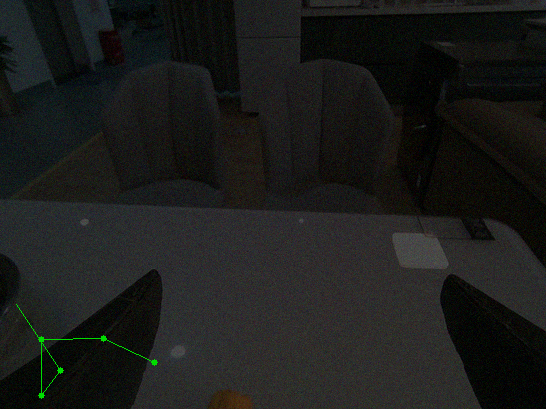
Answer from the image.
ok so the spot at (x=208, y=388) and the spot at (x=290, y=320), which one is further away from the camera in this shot the spot at (x=290, y=320)
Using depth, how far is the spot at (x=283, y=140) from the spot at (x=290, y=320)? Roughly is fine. approx. 75 cm
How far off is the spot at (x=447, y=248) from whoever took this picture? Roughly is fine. approx. 66 cm
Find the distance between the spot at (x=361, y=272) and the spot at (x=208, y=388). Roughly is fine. approx. 32 cm
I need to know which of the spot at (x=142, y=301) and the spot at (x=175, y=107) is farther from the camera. the spot at (x=175, y=107)
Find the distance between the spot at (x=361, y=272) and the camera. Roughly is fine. approx. 61 cm
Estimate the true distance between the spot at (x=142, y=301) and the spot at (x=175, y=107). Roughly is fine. approx. 120 cm
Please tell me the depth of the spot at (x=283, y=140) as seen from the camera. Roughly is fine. approx. 116 cm
